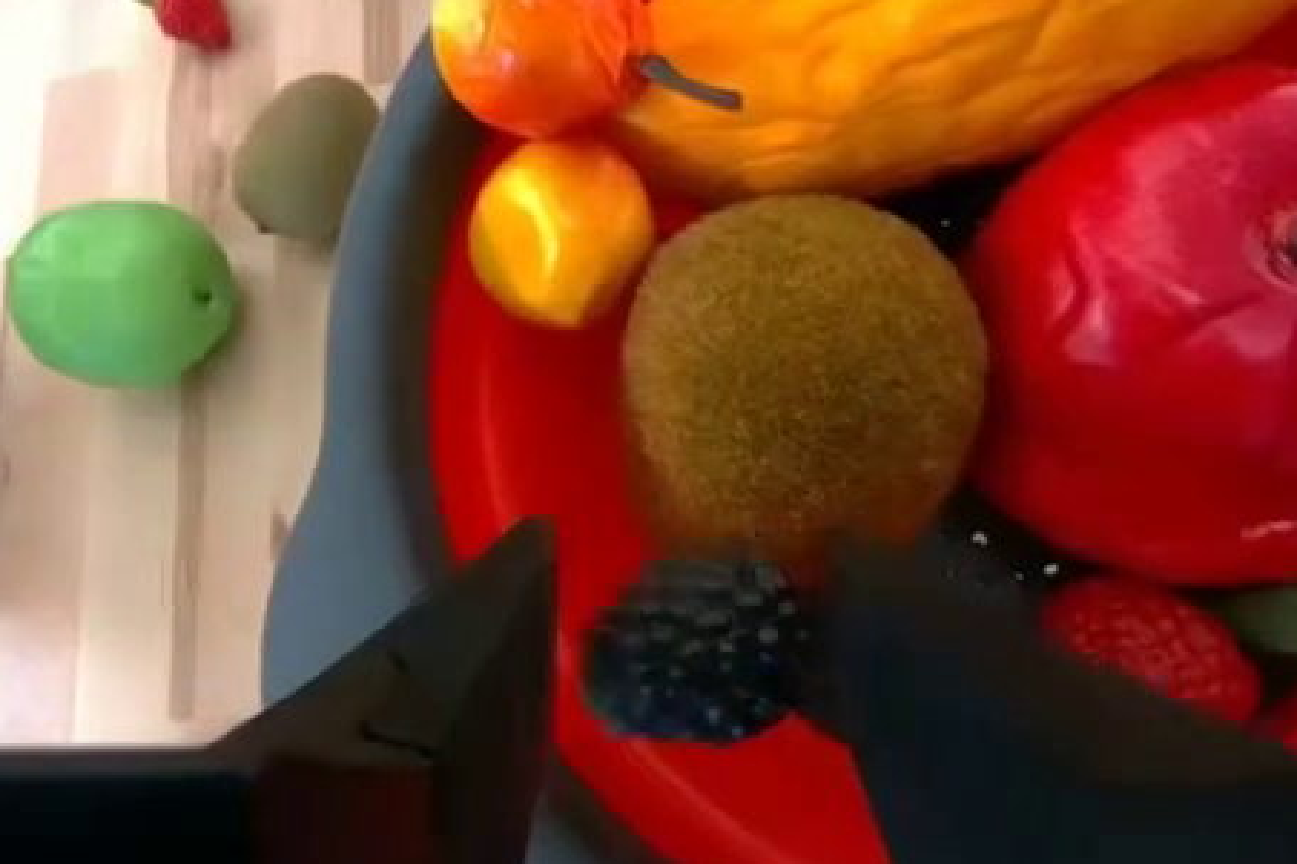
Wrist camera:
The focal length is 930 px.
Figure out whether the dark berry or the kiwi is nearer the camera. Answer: The dark berry
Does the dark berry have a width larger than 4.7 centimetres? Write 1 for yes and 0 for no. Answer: 0
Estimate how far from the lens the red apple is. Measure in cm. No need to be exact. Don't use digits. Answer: Twelve centimetres
